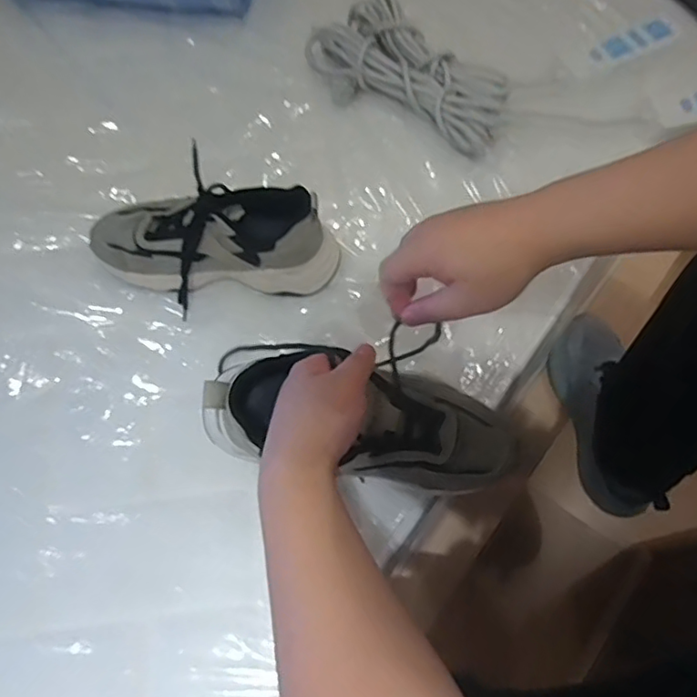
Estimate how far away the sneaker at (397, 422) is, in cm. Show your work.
Edge pixels: (203, 426), (512, 426)
Physical size across the view: about 25.9 cm
Apparent size = 512 - 203 = 309 px
Focal length: about 590 px
Distance = focal length * physical size / apparent size = 590 * 25.9 / 309 = 49.5 cm
